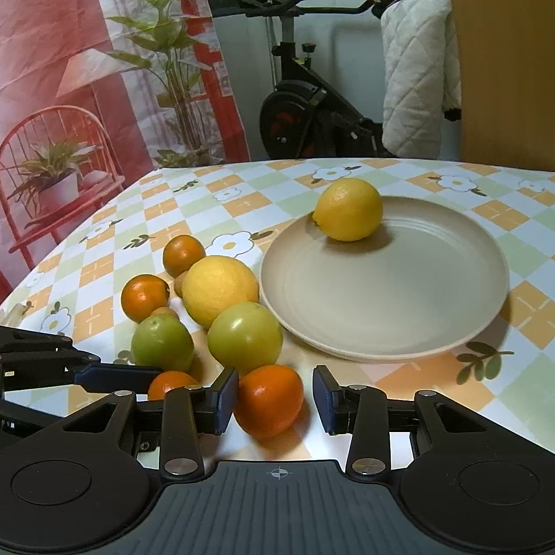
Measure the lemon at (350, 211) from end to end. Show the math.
Physical span ~ 5.5 cm
Endpoints: (327, 188), (372, 233)
Apparent span = sqrt((372 - 327)**2 + (233 - 188)**2) = 64 px
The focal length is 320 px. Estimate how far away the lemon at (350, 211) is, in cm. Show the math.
Distance = focal length * physical span / apparent span = 320 * 5.5 / 64 = 27.5 cm
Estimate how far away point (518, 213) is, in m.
0.276
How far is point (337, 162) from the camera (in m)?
0.461
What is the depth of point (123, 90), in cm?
77.1
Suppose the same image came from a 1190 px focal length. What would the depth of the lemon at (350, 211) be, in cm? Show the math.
Distance = focal length * physical span / apparent span = 1190 * 5.5 / 64 = 102.3 cm
